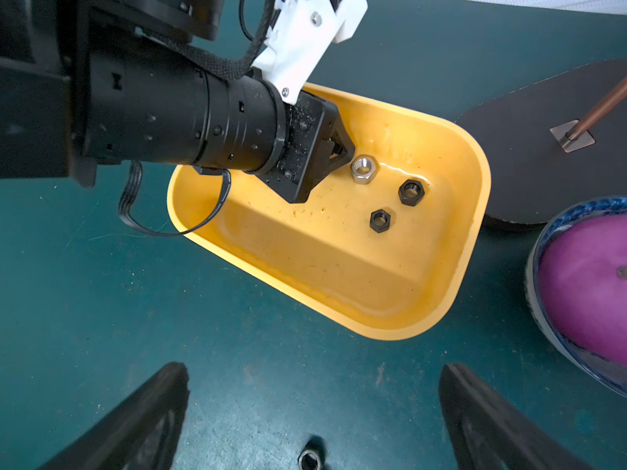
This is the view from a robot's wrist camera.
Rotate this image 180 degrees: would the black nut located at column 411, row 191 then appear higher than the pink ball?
no
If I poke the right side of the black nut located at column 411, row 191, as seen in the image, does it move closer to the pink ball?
no
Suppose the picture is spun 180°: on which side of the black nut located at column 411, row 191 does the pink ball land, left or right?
left
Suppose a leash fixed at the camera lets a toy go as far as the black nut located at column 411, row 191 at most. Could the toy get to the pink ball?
yes
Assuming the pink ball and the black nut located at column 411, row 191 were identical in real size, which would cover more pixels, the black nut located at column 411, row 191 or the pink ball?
the pink ball
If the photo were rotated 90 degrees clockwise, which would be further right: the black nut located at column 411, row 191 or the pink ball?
the black nut
